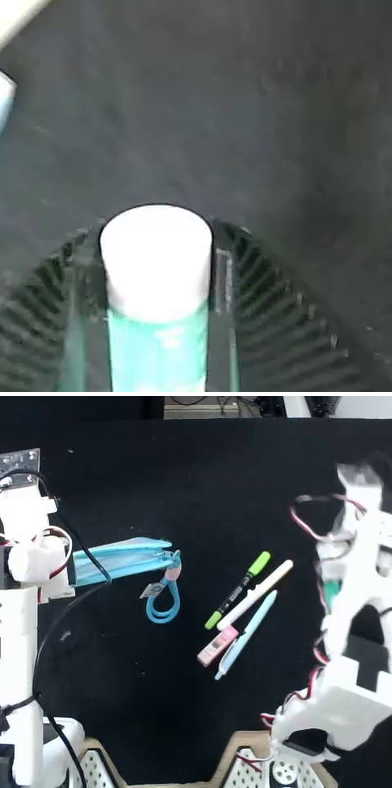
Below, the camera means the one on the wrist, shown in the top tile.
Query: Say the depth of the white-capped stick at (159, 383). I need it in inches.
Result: 5.2 in
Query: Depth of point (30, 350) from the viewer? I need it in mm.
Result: 99 mm
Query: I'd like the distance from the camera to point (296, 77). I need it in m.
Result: 0.172 m
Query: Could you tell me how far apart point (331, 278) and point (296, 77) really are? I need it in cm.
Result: 7.2 cm
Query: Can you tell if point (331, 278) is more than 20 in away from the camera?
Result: no
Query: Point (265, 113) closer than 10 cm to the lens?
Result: no
